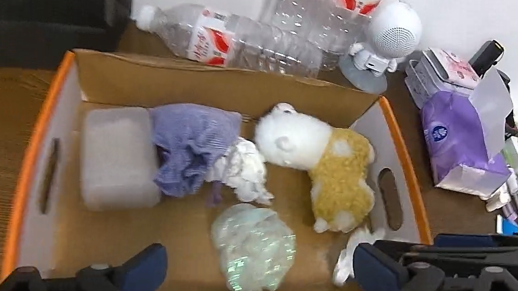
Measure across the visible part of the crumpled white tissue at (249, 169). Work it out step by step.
Physical span ≈ 4.3 cm
Opposite edges: (235, 194), (259, 153)
Apparent span = √((259 - 235)² + (194 - 153)²) = 48 px
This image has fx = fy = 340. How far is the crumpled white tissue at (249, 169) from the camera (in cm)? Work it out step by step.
Depth = focal length × physical span / apparent span = 340 × 4.3 / 48 = 30.5 cm
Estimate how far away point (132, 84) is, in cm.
30.7
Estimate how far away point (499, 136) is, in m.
0.333
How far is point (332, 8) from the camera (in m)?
0.370
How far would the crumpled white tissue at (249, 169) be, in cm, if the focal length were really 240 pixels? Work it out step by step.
Depth = focal length × physical span / apparent span = 240 × 4.3 / 48 = 21.5 cm
